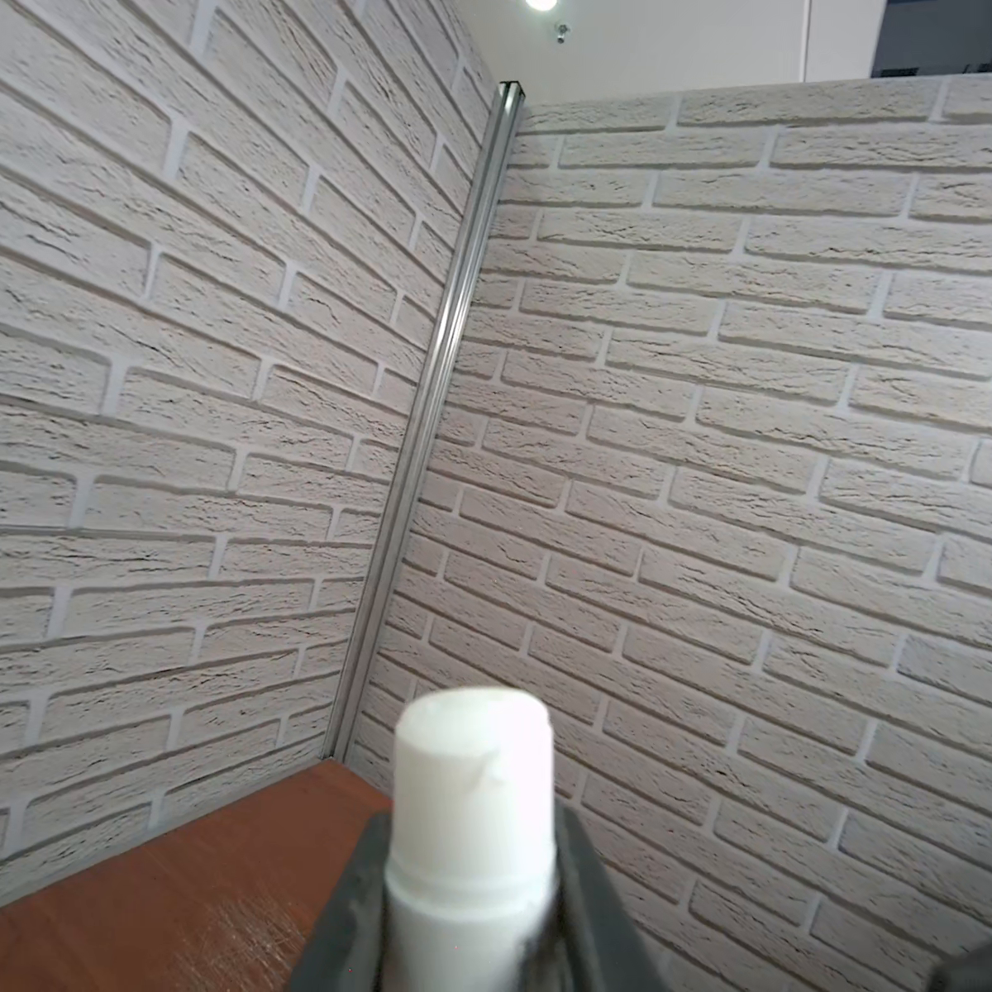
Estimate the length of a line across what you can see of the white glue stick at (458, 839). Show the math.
Actual size ≈ 2.2 cm
Edges: (391, 838), (554, 841)
Size in the image = √((554 - 391)² + (841 - 838)²) = 163 px
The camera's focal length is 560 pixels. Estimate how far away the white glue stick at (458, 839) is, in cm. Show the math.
Depth = focal length × actual size / size in the image = 560 × 2.2 / 163 = 7.6 cm
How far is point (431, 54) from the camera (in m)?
0.66
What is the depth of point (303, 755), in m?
0.82
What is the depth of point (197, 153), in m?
0.47
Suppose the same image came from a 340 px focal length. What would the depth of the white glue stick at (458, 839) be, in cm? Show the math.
Depth = focal length × actual size / size in the image = 340 × 2.2 / 163 = 4.6 cm
